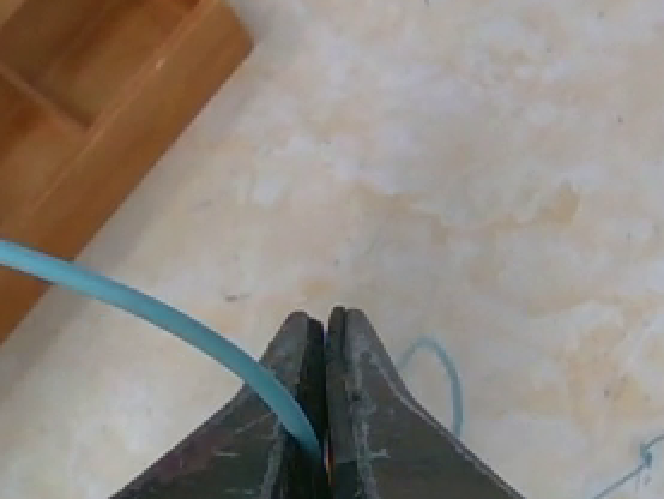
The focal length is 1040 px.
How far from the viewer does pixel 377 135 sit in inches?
18.75

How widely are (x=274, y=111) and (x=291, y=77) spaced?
0.019 meters

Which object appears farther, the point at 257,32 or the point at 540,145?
the point at 257,32

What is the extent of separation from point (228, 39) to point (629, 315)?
0.731 ft

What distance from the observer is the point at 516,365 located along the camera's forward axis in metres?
0.424

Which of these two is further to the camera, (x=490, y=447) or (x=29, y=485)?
(x=29, y=485)

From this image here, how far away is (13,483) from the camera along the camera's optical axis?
0.470 metres

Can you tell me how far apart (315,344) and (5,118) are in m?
0.442

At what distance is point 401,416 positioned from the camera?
0.103 metres

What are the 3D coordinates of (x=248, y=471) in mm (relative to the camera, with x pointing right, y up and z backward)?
(-7, -19, -89)

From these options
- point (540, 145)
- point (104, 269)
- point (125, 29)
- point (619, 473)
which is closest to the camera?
point (619, 473)

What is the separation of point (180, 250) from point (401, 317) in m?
0.111

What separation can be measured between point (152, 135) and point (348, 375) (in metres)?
0.390

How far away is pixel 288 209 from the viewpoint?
0.476 meters

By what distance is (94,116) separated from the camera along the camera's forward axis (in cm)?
52.0

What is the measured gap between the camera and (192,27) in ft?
1.529

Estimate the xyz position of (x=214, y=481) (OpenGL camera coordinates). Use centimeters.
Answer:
(-1.0, -1.9, -8.8)

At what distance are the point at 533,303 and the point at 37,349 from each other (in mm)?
229

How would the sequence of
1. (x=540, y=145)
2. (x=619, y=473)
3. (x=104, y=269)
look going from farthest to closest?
1. (x=104, y=269)
2. (x=540, y=145)
3. (x=619, y=473)

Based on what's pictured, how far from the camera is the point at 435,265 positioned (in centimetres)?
44.8

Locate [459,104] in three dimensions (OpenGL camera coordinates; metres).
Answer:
(0.058, 0.067, -0.470)

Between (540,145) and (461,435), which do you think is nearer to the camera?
(461,435)

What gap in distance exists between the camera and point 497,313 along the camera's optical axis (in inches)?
17.06
